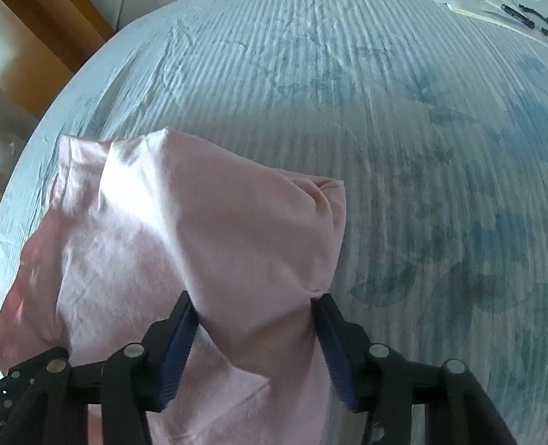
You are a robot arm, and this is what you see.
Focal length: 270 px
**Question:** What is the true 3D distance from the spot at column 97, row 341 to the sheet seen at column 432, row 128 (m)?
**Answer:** 0.245 metres

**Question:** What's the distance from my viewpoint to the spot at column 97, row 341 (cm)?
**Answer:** 13.3 centimetres

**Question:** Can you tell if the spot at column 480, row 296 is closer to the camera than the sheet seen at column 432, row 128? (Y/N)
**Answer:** Y

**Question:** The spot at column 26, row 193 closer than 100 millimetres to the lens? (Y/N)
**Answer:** N

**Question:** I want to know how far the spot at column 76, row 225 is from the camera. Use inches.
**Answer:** 6.7 inches

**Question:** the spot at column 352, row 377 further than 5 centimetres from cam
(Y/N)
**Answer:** Y

